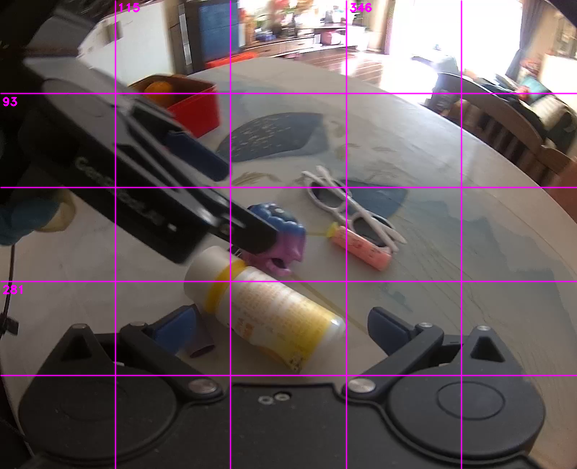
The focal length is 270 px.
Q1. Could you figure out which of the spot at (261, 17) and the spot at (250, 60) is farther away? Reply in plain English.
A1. In terms of distance to the camera, between the spot at (261, 17) and the spot at (250, 60) the larger belongs to the spot at (261, 17).

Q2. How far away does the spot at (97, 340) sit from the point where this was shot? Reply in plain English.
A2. The z-distance from the camera to the spot at (97, 340) is 6.8 centimetres.

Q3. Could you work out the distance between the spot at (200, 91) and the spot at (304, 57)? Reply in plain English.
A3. Straight-line distance, the spot at (200, 91) to the spot at (304, 57): 332.5 centimetres.

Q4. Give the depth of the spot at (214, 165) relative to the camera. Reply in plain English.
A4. In this image, the depth of the spot at (214, 165) is roughly 19.0 centimetres.

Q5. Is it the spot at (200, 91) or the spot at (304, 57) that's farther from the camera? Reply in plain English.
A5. Comparing how far the spot at (200, 91) and the spot at (304, 57) are from the camera, the farther is the spot at (304, 57).

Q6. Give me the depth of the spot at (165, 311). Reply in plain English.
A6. The estimated depth of the spot at (165, 311) from the camera is 19.5 centimetres.

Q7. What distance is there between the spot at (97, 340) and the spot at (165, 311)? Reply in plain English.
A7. The spot at (97, 340) and the spot at (165, 311) are 13.3 centimetres apart.

